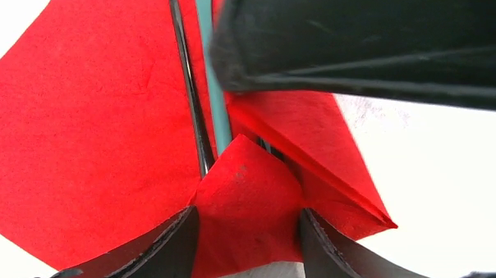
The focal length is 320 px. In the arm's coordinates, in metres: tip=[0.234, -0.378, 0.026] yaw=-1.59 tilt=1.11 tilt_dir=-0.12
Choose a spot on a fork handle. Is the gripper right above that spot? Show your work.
Fork handle: at (189, 83)
Going straight down, the gripper lands at: (250, 213)
Gap right in the picture ≈ -0.031 m
Gap up in the picture ≈ 0.064 m
Picture right, in the arm's axes = (cos(yaw), sin(yaw)) = (cos(-1.59), sin(-1.59)) = (-0.019, -1.000)
Picture up, in the arm's axes = (-sin(yaw), cos(yaw)) = (1.000, -0.019)
Move = gap right × picture right + gap up × picture up = -0.031 × (-0.019, -1.000) + 0.064 × (1.000, -0.019) = (0.065, 0.030) m
Target = tip + move = (0.234, -0.378) + (0.065, 0.030) = (0.299, -0.348) m
Distance to move = √(0.065² + 0.030²) = 0.072 m
Lined up (within 0.02 m)? 0.072 ≥ 0.02, so no
